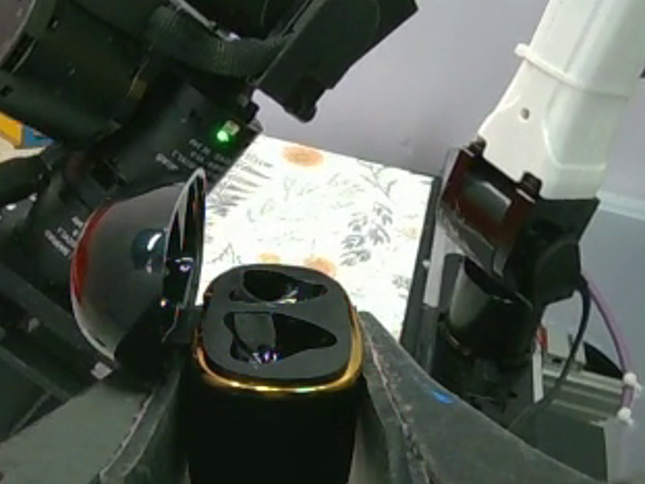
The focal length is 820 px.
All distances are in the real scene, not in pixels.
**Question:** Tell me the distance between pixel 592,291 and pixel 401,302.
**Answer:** 13.4 cm.

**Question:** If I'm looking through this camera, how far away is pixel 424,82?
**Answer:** 78.6 cm.

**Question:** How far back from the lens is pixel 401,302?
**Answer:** 61.1 cm.

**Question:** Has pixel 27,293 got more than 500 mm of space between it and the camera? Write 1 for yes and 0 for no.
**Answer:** 0

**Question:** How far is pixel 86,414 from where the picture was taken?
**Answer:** 9.2 cm.

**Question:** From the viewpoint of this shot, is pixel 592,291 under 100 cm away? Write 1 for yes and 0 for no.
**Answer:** 1

